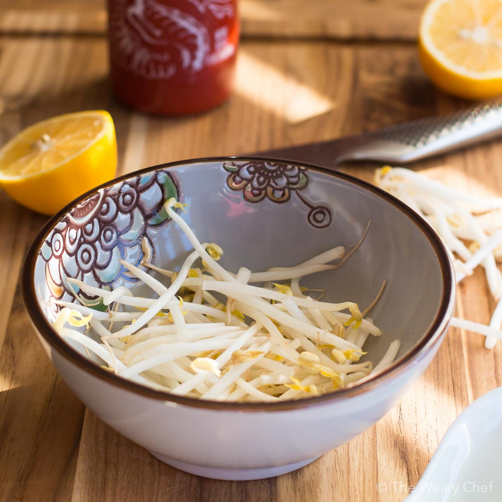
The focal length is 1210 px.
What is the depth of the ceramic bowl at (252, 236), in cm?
43.6
